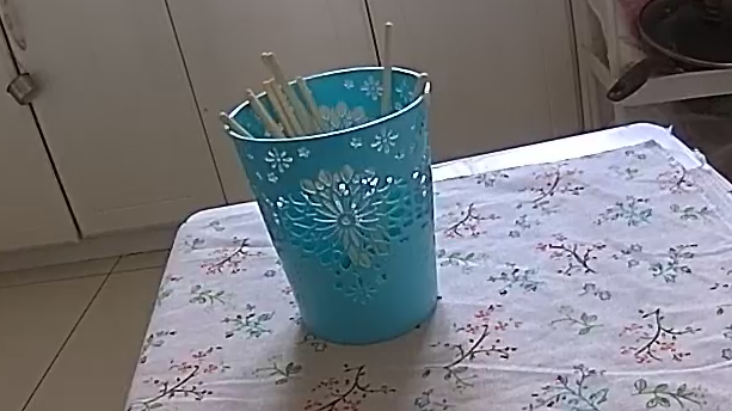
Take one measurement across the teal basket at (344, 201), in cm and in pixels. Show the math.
Physical size ~ 19.3 cm
Opposite edges: (327, 73), (340, 342)
Size in pixels = sqrt((340 - 327)**2 + (342 - 73)**2) = 269 px
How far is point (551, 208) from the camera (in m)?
0.59
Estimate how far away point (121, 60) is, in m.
1.42
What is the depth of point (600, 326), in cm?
44.9
